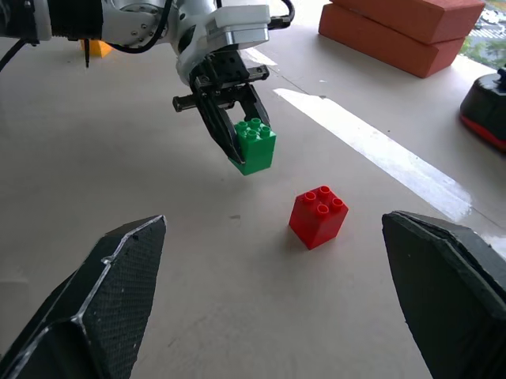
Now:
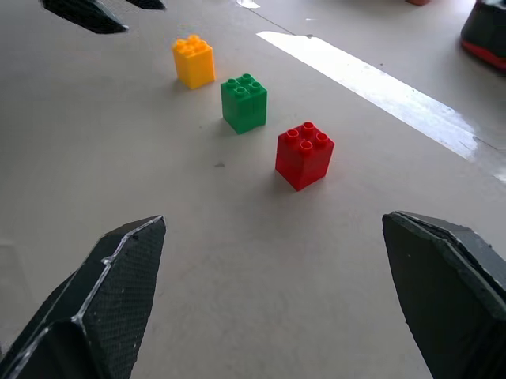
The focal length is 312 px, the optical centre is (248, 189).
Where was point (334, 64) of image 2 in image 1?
[344, 126]
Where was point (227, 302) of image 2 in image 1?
[238, 359]
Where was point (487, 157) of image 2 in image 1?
[486, 230]
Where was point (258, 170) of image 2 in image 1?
[271, 225]
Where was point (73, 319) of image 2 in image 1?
on the gripper
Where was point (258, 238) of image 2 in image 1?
[269, 294]
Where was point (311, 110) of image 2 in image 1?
[325, 171]
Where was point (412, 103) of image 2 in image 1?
[416, 170]
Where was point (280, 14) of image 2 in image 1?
[295, 74]
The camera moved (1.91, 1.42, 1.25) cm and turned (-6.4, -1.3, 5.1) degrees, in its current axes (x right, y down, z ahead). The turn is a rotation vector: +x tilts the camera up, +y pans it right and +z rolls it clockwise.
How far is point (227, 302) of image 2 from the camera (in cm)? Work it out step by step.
Match in image 1: (238, 359)
Lens distortion: small
Without the rotation = (238, 359) rotated by (6.4, 1.3, -5.1) degrees = (258, 316)
Shift in x = 258 − 227 = 31 px
Pixels from centre = 258 − 248 = 10 px
Depth = (focal length × move right − pixels from centre × move ahead) ÷ shift = (312 × 1.91 − 10 × 1.25) ÷ 31 = (595.92 − 12.5) ÷ 31 = 583.42 ÷ 31 = 18.8 cm
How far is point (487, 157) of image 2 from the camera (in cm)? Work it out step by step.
Match in image 1: (486, 230)
Lens distortion: too large to triangulate
Depth ≈ 25.9 cm
